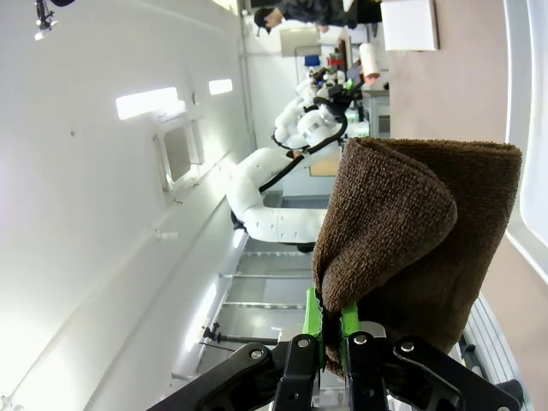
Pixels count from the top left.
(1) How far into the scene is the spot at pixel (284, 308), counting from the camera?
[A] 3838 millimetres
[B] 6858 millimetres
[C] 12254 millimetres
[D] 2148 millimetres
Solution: [A] 3838 millimetres
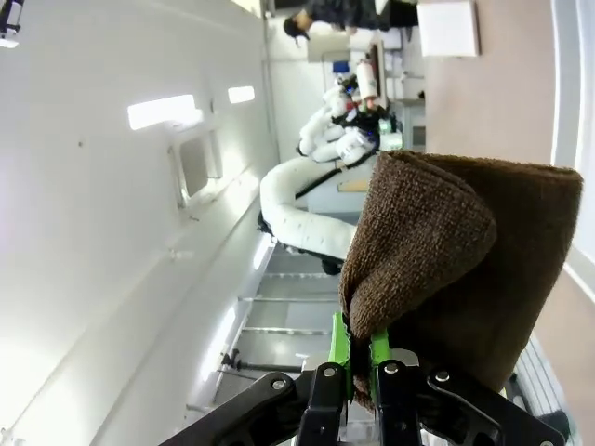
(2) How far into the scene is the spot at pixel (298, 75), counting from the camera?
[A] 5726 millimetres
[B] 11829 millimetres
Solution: [A] 5726 millimetres
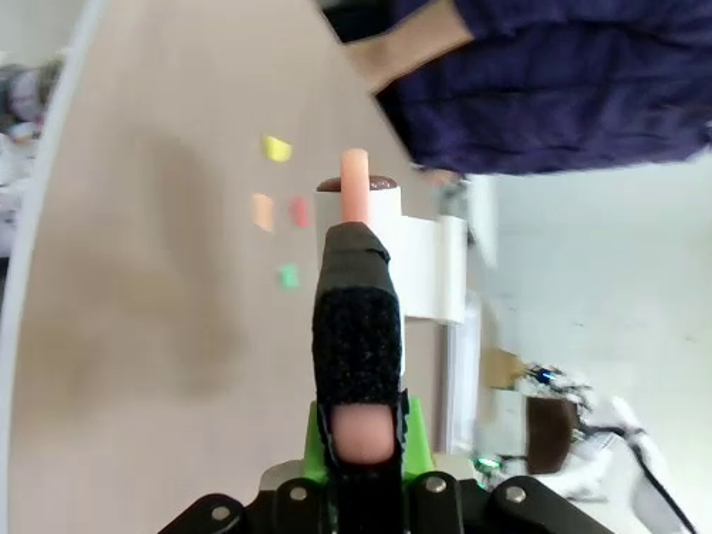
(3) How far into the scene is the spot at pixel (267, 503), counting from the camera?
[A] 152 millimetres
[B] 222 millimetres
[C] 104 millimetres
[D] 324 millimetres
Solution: [C] 104 millimetres
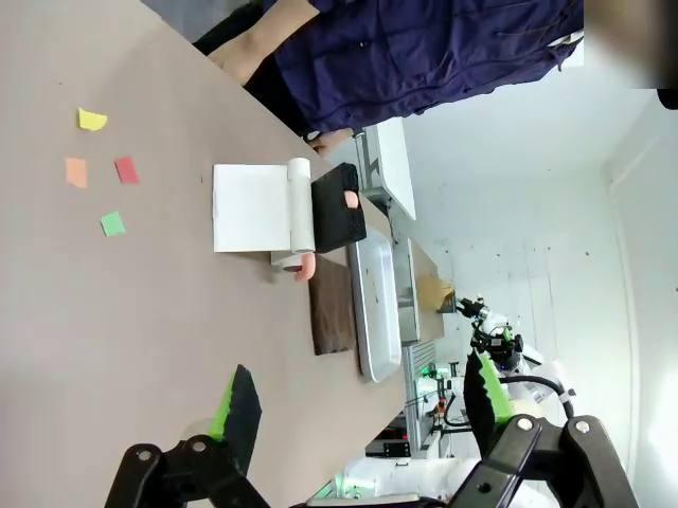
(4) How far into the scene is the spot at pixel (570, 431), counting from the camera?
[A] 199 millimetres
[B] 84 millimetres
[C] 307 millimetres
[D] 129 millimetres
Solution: [B] 84 millimetres
